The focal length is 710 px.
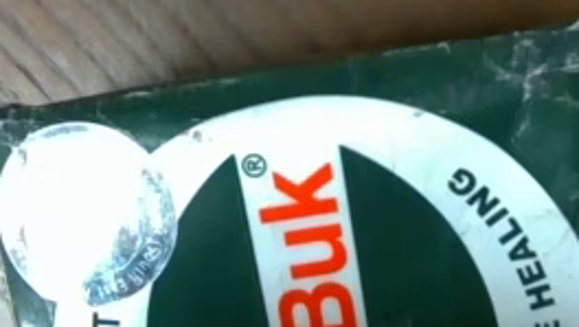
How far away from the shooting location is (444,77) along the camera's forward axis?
0.07 metres

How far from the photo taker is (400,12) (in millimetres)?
92

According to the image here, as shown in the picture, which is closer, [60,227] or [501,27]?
[60,227]

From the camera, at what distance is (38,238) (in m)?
0.07

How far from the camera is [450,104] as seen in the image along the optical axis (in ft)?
0.22

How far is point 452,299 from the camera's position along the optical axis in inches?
2.61

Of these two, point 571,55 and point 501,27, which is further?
point 501,27

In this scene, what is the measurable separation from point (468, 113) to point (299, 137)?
0.052 ft

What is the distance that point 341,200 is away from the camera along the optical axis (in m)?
0.07

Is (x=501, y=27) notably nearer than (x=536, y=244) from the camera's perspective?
No

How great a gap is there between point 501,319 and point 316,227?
0.02 m

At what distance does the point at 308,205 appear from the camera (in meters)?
0.07

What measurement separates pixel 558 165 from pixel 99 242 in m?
0.04

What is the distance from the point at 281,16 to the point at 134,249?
3.9cm

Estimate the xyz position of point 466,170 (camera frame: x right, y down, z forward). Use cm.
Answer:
(1.7, 0.1, 6.6)

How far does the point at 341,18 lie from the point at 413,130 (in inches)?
1.23

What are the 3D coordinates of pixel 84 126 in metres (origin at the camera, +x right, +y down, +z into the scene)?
(-0.019, -0.003, 0.070)

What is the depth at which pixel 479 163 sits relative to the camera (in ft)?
0.22

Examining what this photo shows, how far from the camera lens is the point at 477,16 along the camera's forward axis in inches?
3.59

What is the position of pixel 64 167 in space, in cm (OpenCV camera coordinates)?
(-2.1, 0.1, 7.0)

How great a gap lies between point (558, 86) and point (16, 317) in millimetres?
57
